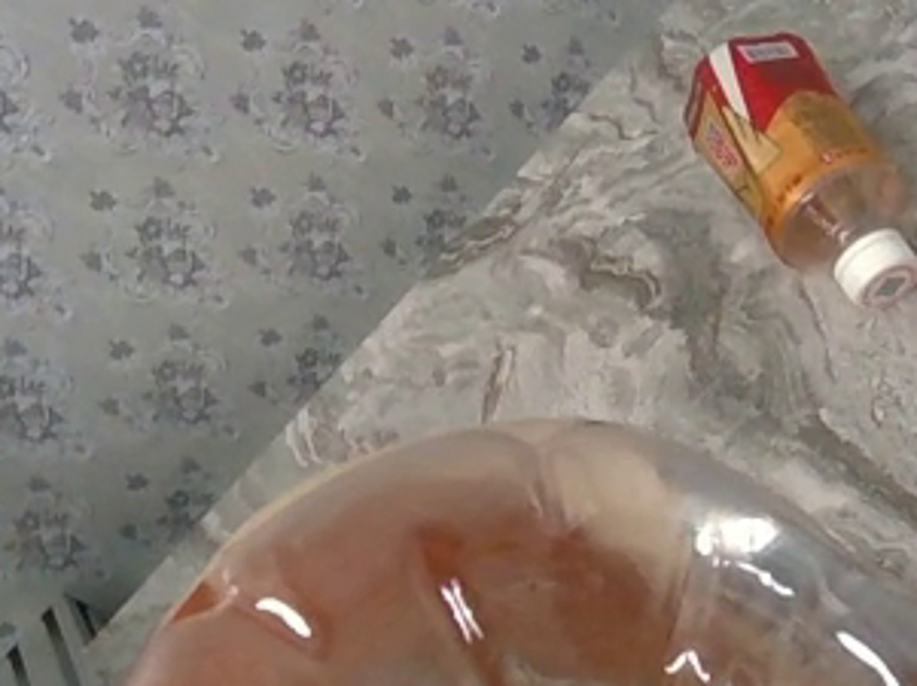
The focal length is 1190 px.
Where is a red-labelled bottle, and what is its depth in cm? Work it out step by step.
Pixel: (793, 157)
Opposite edges: (750, 214), (865, 130)
Size in the image = √((865 − 750)² + (214 − 130)²) = 142 px
Physical size ≈ 5.7 cm
Distance from the camera = focal length × physical size ÷ size in the image = 1190 × 5.7 ÷ 142 = 47.8 cm
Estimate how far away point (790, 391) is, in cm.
48.8
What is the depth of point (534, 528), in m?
0.077
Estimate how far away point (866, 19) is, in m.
0.586
